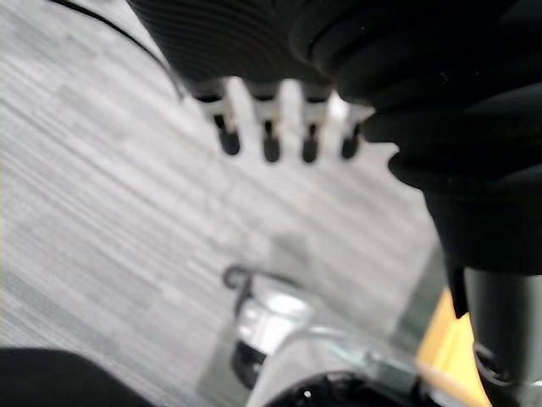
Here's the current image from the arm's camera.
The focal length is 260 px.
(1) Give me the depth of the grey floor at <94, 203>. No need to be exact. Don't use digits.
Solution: Fifty-four centimetres
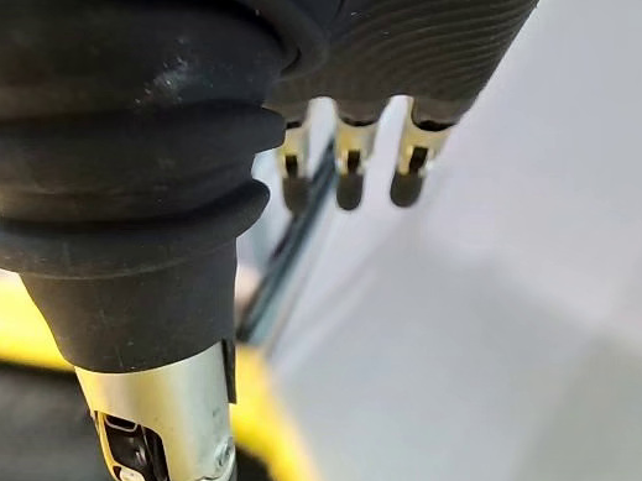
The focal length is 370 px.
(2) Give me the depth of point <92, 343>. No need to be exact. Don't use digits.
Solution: Six centimetres
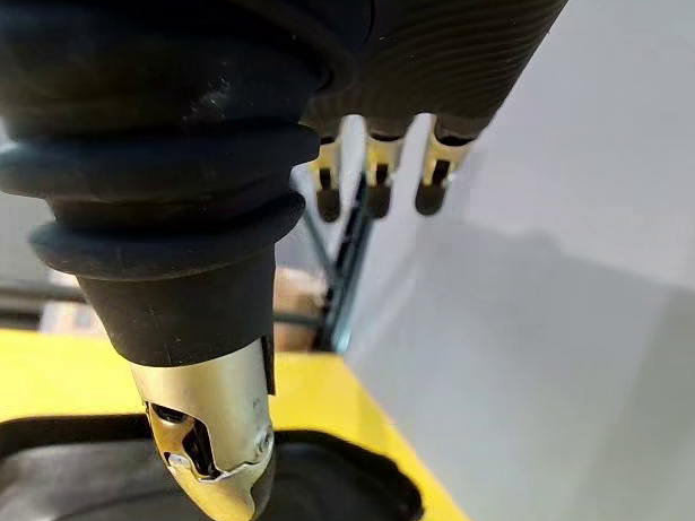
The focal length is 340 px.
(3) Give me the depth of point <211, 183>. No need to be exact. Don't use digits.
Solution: Five centimetres
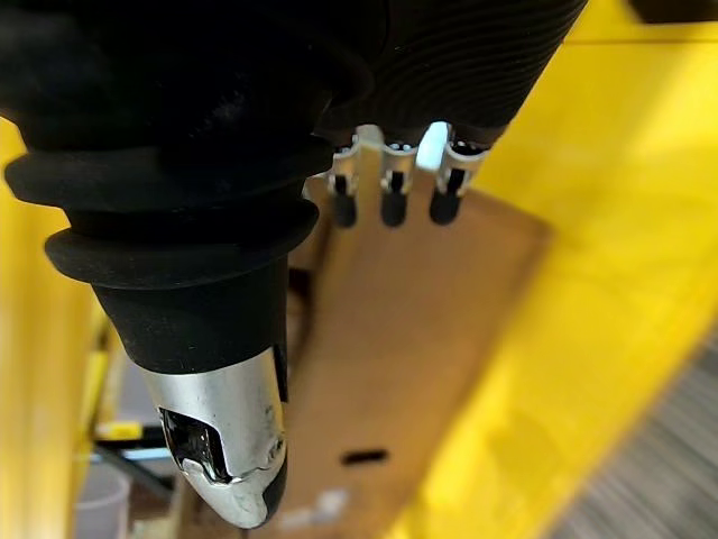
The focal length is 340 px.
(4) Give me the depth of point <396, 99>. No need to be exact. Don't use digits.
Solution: Nine centimetres
